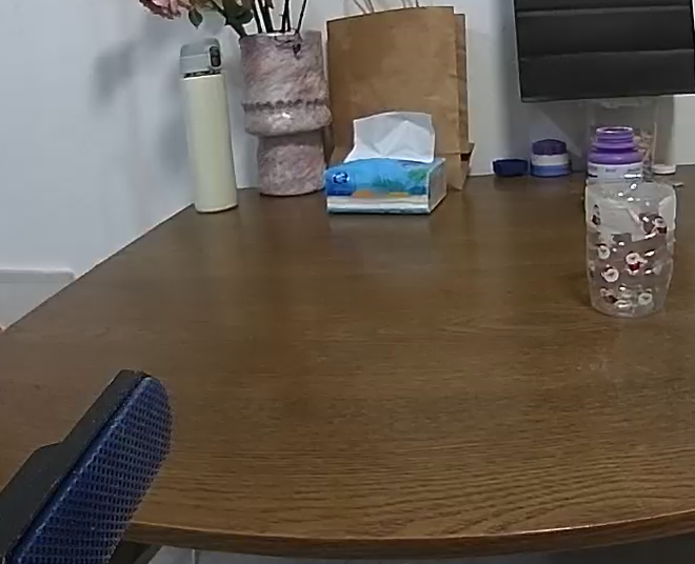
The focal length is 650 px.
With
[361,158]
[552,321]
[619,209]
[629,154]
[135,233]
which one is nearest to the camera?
[619,209]

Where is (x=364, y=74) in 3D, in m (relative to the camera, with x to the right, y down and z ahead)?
(0.022, -0.309, 0.933)

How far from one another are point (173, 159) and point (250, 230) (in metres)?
0.39

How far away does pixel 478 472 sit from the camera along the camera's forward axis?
307 mm

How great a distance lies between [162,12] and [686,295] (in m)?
0.73

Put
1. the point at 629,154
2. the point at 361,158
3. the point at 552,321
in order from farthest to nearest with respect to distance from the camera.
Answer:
1. the point at 361,158
2. the point at 629,154
3. the point at 552,321

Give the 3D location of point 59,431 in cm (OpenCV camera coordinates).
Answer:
(-18.0, 9.7, 36.9)

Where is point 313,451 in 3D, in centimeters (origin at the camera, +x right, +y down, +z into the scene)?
(-2.0, 9.1, 34.0)

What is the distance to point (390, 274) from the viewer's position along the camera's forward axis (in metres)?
0.60

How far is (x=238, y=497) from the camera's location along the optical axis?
0.31 metres

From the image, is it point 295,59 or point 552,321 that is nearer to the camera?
point 552,321

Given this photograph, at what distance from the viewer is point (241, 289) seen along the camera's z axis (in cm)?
59.2

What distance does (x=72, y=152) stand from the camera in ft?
3.68

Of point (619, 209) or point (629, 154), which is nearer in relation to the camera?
point (619, 209)

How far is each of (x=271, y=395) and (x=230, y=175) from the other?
560 mm

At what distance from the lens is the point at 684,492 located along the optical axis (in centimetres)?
26.0

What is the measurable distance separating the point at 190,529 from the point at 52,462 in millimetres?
222

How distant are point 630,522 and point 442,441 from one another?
11.2cm

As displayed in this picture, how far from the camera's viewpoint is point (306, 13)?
0.97 metres

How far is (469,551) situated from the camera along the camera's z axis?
0.871 ft

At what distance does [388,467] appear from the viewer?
1.053 feet

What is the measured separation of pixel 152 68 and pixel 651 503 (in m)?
1.03

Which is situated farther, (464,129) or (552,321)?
(464,129)
